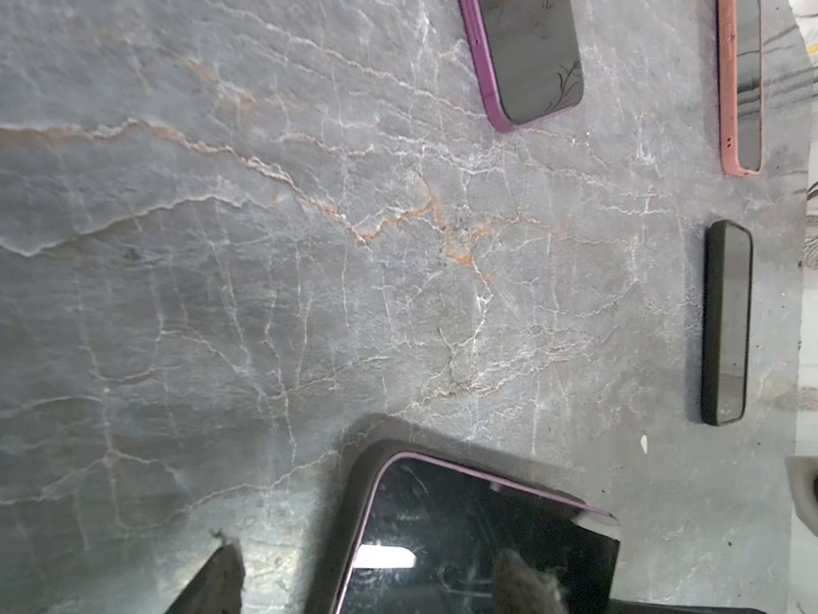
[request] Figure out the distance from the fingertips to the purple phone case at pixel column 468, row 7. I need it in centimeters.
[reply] About 18.7 cm from the purple phone case at pixel column 468, row 7.
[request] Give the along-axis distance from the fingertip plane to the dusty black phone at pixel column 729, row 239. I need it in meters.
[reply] Approx. 0.250 m.
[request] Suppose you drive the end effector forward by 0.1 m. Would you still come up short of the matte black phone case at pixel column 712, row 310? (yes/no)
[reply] Yes
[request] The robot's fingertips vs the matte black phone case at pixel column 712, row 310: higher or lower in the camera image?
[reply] In the camera image, the robot's fingertips appear lower than the matte black phone case at pixel column 712, row 310.
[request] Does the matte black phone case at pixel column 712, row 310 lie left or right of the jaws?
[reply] The answer is right.
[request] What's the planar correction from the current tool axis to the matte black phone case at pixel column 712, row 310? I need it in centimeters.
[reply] In the gripper frame, pointing the fingers straight at the matte black phone case at pixel column 712, row 310 calls for a shift of 26.6 cm right and 4.2 cm down.
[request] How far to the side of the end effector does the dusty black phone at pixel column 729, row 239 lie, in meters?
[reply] Best guess: 0.281 m right.
